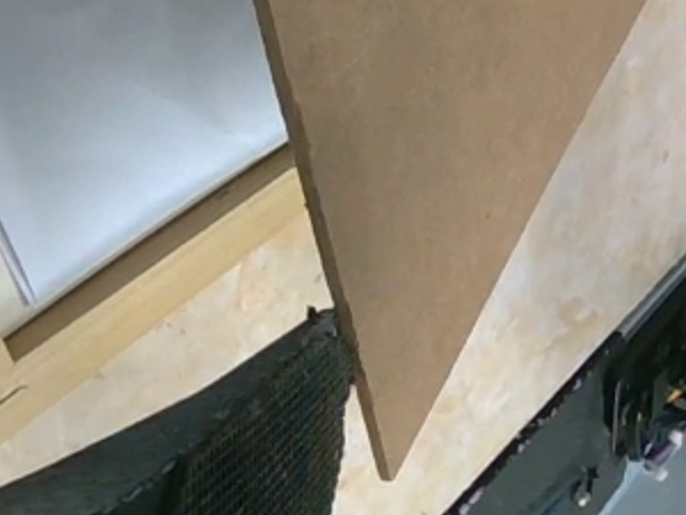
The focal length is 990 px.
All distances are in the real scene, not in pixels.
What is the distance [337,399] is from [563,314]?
1.107ft

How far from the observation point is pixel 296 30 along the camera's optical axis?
113 mm

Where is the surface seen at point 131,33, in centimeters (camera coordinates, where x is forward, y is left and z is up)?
(22.5, 4.4, 4.8)

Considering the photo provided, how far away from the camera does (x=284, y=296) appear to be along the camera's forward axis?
0.990 feet

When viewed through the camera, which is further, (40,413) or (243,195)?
(243,195)

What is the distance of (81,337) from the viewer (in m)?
0.239

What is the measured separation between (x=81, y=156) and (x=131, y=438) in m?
0.132

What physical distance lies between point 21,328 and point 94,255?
0.070 ft

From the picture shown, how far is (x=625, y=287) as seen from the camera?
0.517 m

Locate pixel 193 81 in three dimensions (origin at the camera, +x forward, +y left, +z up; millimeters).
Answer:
(243, 33, 41)

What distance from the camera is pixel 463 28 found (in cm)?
15.8

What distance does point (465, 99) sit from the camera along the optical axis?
166mm

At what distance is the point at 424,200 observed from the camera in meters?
0.157

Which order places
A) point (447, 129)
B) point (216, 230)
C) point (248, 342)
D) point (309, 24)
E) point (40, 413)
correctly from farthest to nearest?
point (248, 342)
point (216, 230)
point (40, 413)
point (447, 129)
point (309, 24)

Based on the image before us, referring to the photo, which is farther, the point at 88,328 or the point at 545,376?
the point at 545,376

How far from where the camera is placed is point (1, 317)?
0.229m

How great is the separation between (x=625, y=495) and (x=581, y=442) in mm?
108

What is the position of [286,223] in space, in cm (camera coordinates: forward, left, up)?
(29.0, 1.4, 1.0)

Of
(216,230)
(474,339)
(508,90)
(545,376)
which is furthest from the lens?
(545,376)

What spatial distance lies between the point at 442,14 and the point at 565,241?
11.99 inches

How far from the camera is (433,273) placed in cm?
16.9

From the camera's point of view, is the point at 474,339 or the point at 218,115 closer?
the point at 218,115

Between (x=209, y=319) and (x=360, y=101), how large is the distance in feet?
0.523
